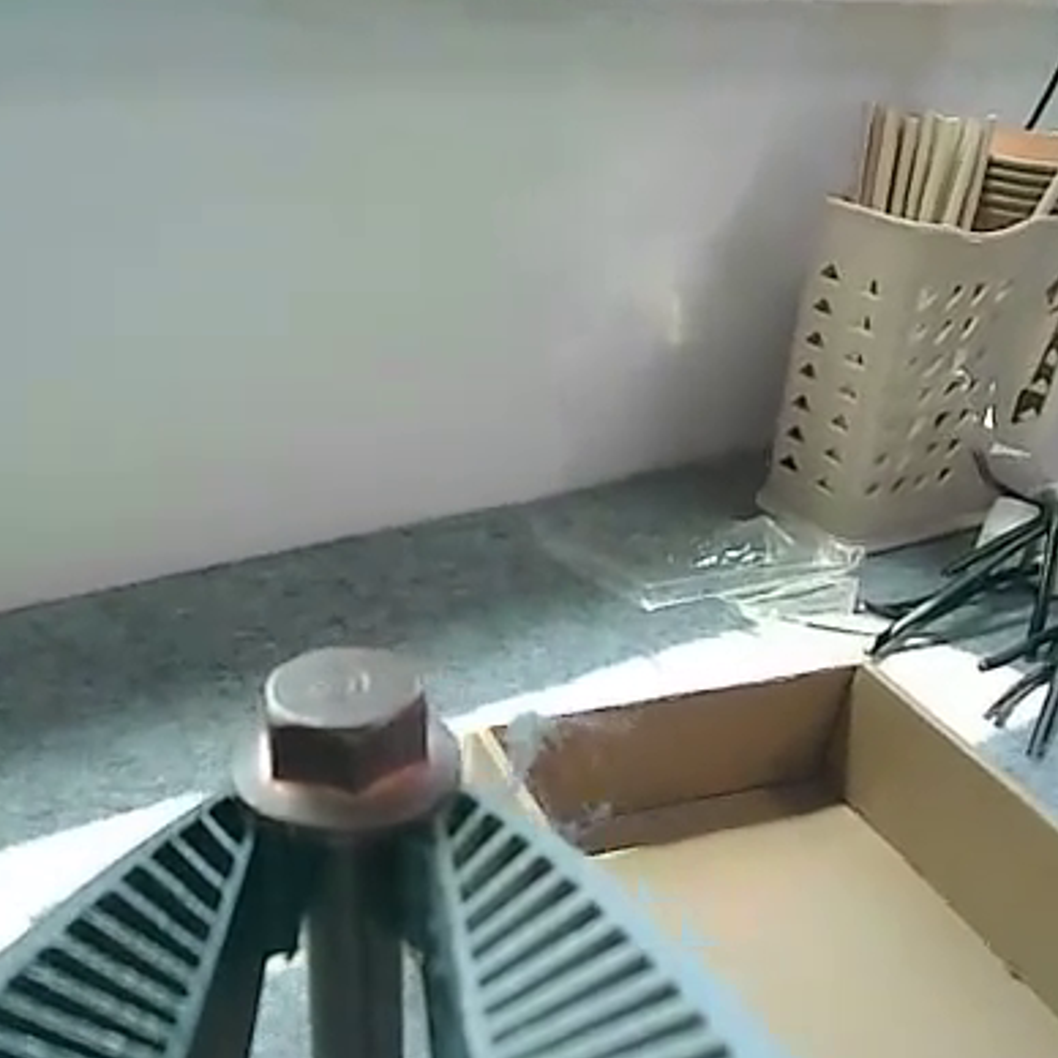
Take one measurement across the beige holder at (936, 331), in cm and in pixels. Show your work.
True span ≈ 15.2 cm
Edges: (889, 547), (976, 232)
Span in the image = sqrt((976 - 889)^2 + (547 - 232)^2) = 327 px
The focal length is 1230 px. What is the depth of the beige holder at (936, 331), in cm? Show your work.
Depth = focal length * true span / span in the image = 1230 * 15.2 / 327 = 57.2 cm
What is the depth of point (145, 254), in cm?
47.1
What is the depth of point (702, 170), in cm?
58.3
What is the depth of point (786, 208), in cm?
62.1
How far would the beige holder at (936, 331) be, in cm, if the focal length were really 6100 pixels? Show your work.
Depth = focal length * true span / span in the image = 6100 * 15.2 / 327 = 283.5 cm
